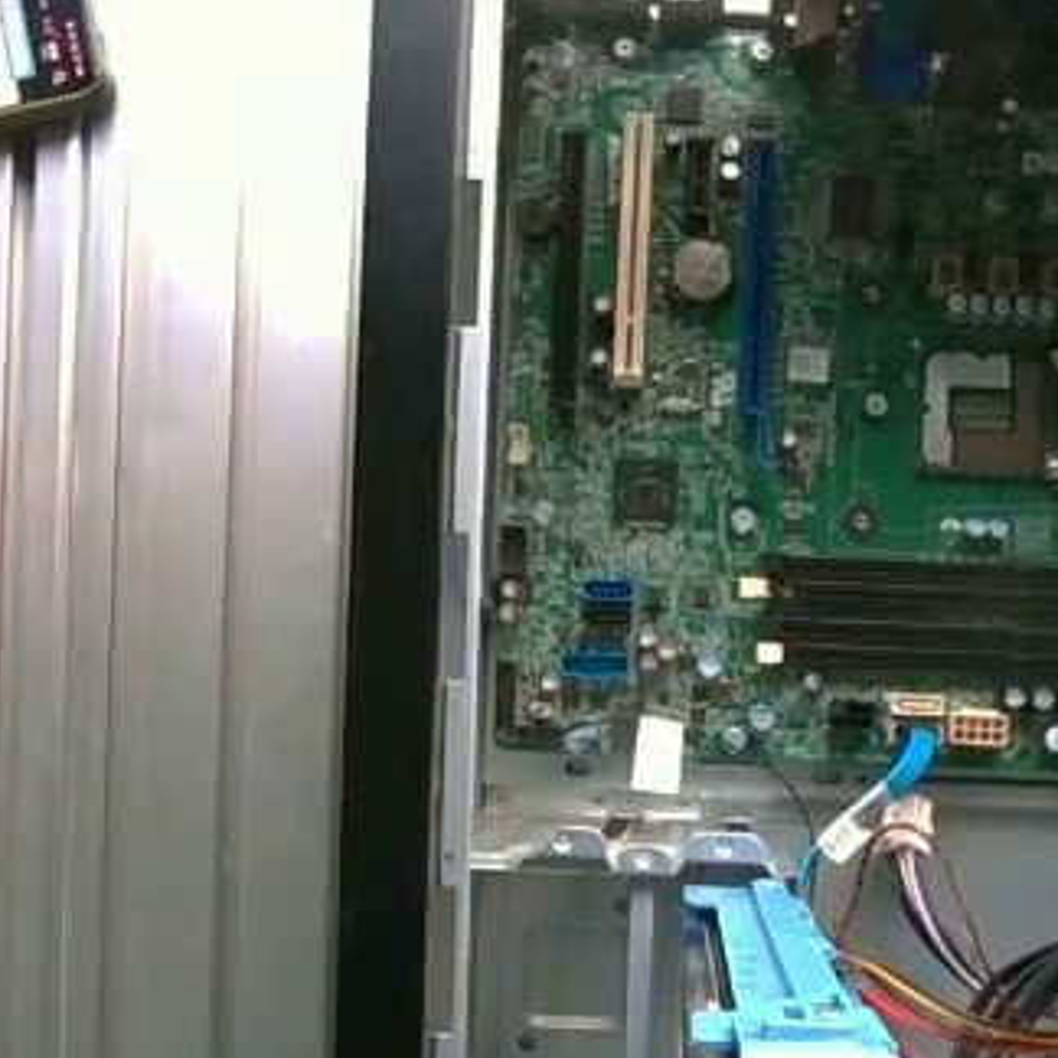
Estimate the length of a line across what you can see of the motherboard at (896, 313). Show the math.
Physical size ≈ 23.7 cm
Opposite edges: (874, 765), (910, 50)
Apparent size = √((910 − 874)² + (765 − 50)²) = 716 px
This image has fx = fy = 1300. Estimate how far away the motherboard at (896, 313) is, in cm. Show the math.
Distance = focal length × physical size / apparent size = 1300 × 23.7 / 716 = 43.0 cm
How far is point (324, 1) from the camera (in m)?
0.442
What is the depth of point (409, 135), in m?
0.271
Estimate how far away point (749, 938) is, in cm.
21.1
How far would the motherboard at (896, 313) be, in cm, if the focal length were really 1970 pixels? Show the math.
Distance = focal length × physical size / apparent size = 1970 × 23.7 / 716 = 65.2 cm
